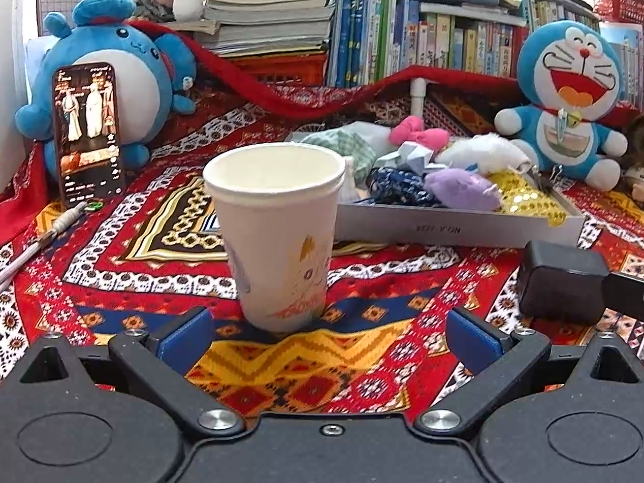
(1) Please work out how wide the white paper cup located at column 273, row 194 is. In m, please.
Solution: about 0.060 metres
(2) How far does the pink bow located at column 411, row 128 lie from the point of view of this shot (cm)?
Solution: about 42.1 centimetres
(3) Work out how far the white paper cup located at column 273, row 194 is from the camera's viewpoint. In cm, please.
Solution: about 16.8 centimetres
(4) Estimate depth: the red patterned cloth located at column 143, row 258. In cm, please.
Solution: about 27.3 centimetres
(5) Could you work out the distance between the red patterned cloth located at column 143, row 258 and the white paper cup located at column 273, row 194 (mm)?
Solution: about 167 millimetres
